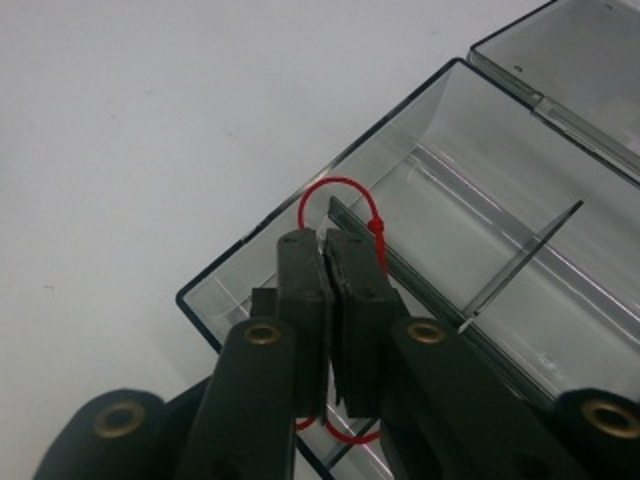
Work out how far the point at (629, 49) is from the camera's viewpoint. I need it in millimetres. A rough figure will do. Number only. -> 204
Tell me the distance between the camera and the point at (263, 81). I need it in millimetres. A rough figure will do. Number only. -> 204
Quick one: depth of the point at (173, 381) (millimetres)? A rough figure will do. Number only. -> 154
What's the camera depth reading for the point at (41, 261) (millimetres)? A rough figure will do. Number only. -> 171
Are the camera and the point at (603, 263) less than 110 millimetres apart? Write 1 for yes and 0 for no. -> 0
